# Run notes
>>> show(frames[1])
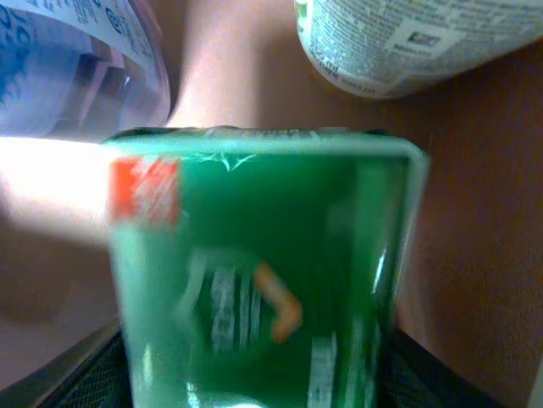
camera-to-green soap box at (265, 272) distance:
6 cm
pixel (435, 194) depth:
13 cm
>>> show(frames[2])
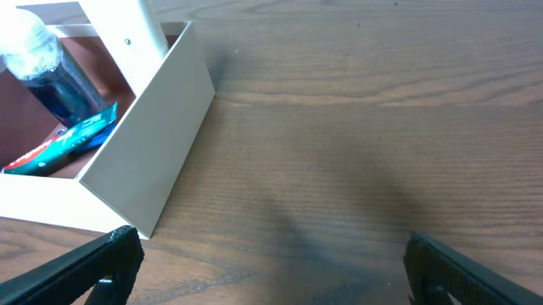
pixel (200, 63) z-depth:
30 cm
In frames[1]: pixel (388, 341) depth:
7 cm
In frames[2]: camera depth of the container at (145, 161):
22 cm
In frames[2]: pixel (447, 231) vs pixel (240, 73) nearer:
pixel (447, 231)
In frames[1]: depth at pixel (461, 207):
11 cm
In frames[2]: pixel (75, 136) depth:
27 cm
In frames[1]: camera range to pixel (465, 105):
12 cm
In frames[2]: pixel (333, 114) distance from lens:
30 cm
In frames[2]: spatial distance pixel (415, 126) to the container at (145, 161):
25 cm
